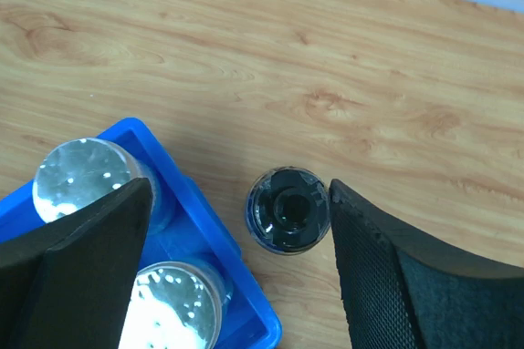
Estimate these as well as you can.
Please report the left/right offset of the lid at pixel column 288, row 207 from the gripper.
Right: 1.1 inches.

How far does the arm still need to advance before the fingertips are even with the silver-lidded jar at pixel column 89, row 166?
2.0 inches.

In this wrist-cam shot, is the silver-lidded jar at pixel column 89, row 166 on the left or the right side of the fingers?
Left.

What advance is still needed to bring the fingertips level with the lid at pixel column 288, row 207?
1.7 inches.

